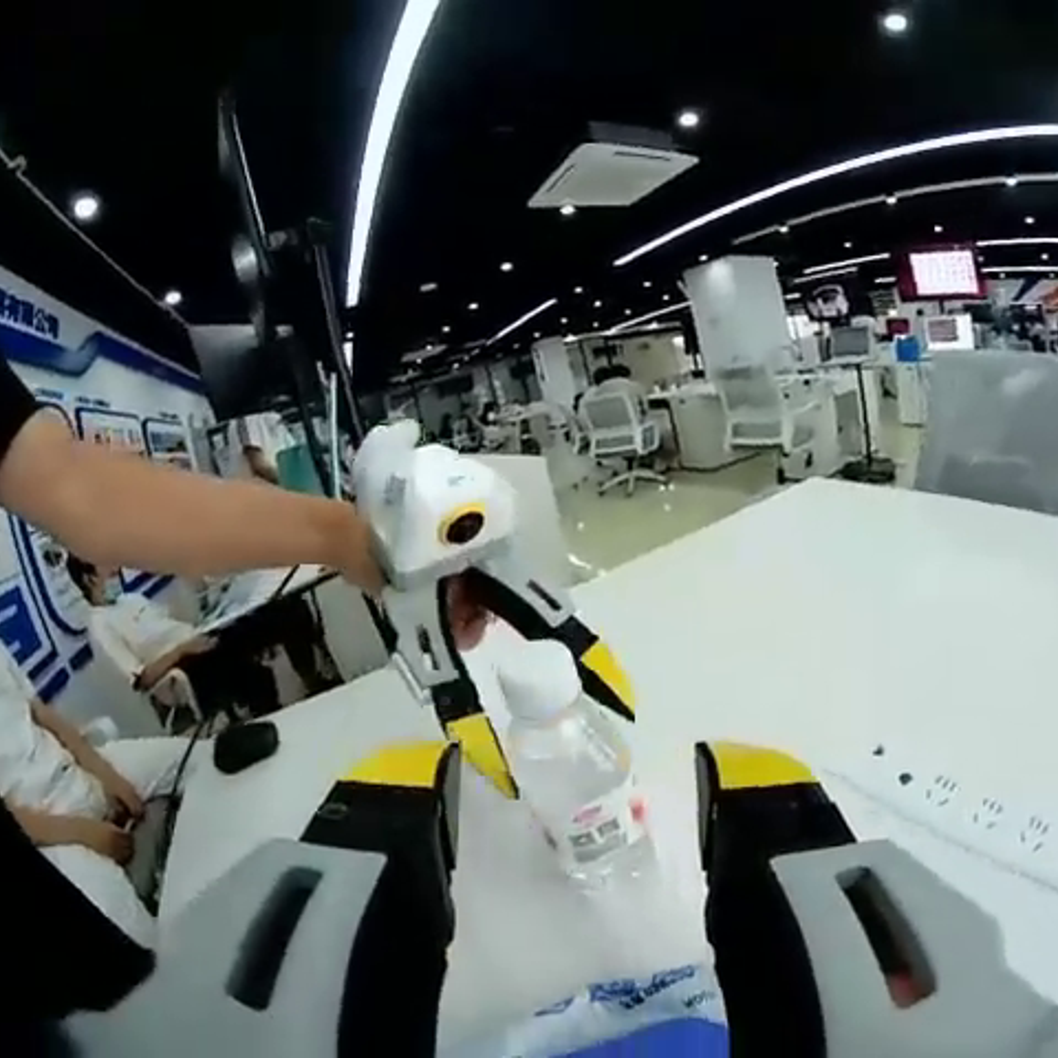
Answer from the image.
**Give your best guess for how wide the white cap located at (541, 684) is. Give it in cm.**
3.3 cm

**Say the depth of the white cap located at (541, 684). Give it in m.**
0.189 m

